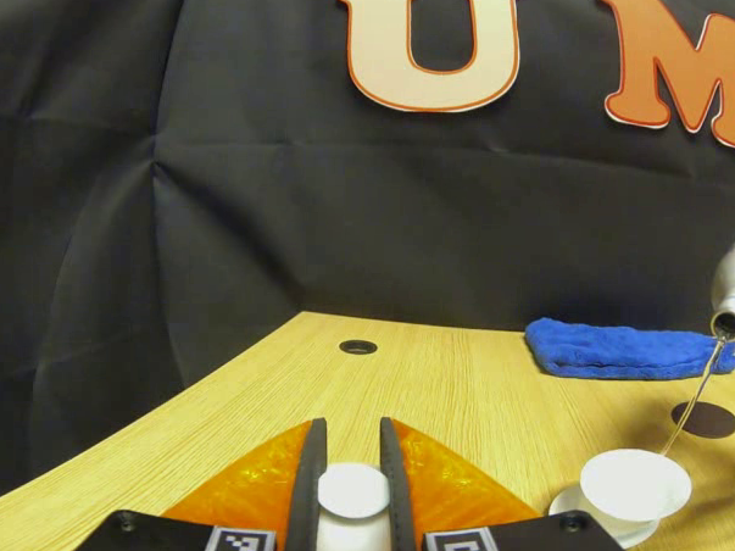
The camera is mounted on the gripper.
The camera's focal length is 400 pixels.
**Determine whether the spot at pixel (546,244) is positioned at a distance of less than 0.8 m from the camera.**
yes

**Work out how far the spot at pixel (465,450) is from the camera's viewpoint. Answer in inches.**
12.6 in

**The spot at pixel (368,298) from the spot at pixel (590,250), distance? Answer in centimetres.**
40.2 cm

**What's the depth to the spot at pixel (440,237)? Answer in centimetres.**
63.3 cm

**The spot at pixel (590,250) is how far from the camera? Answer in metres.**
0.578 m

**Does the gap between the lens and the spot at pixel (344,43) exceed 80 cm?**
no

